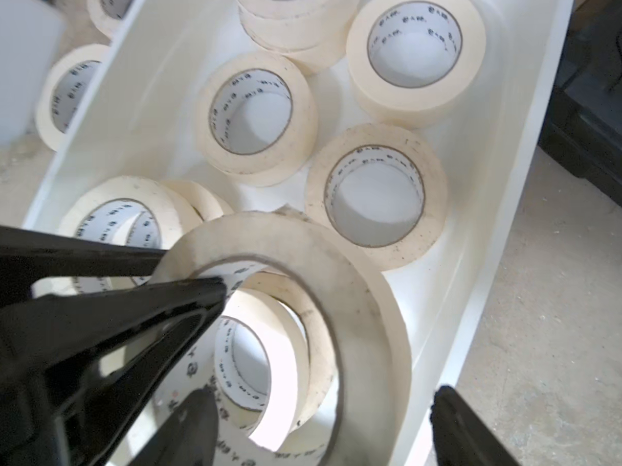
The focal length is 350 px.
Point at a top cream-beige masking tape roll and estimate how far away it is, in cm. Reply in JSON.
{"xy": [370, 146], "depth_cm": 29.0}
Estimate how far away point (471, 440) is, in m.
0.073
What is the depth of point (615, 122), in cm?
22.7
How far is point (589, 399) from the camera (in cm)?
25.9
